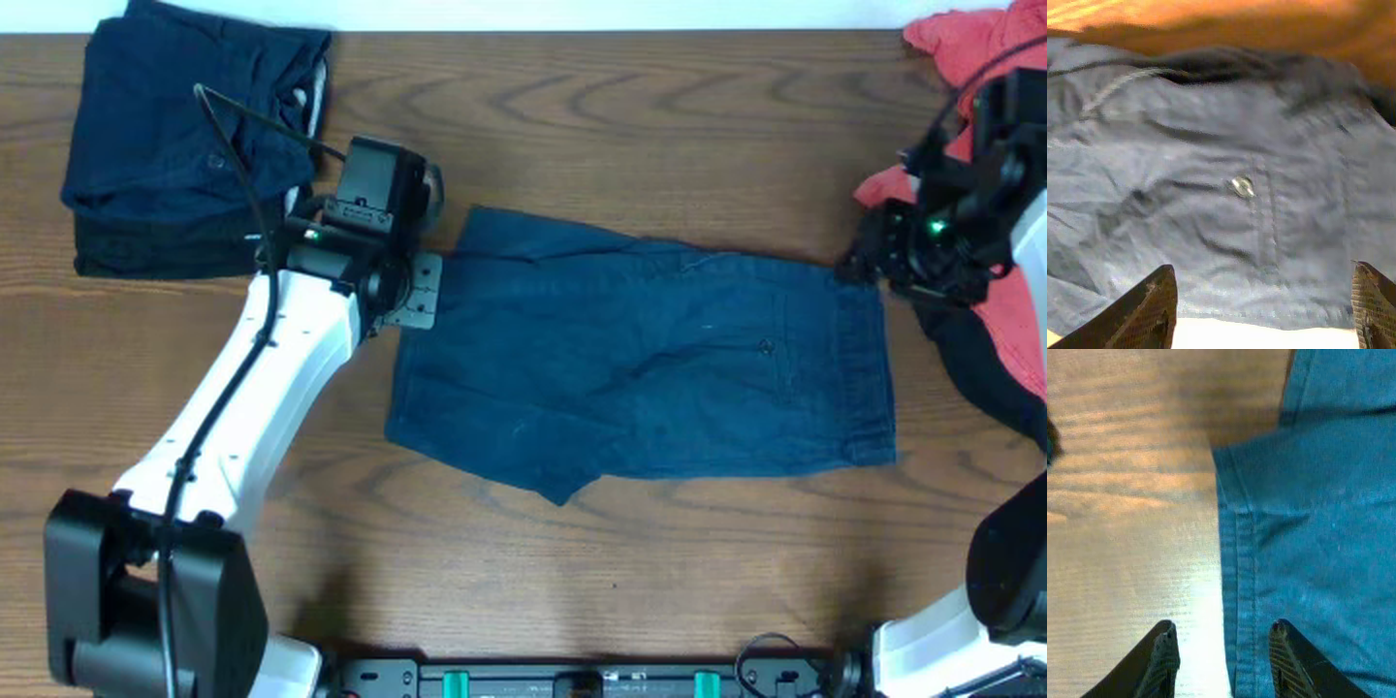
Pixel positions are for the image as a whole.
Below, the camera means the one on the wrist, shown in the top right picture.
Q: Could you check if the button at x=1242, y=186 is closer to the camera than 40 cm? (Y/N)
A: Y
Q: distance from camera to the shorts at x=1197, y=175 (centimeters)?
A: The camera is 25.7 cm from the shorts at x=1197, y=175.
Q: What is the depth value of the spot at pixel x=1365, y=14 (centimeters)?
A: 19.1 cm from the camera.
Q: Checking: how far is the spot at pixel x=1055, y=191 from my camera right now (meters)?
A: The camera is 0.345 m from the spot at pixel x=1055, y=191.
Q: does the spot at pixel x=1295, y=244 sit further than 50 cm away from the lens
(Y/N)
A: N
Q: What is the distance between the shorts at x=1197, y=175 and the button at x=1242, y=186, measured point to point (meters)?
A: 0.039 m or so.
